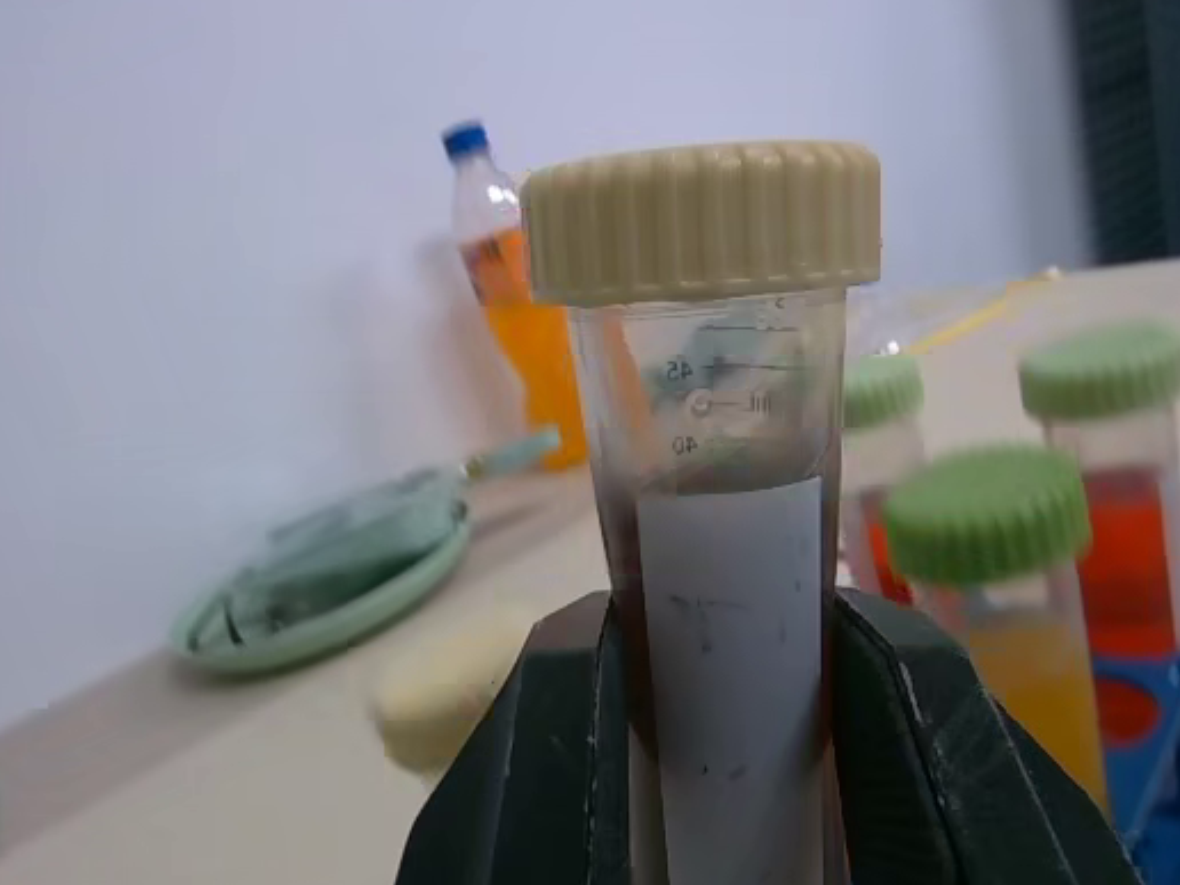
The camera sees the green cap at (989, 513) at a depth of 144 mm.
The span of the green cap at (989, 513) from edge to edge is 31 mm.
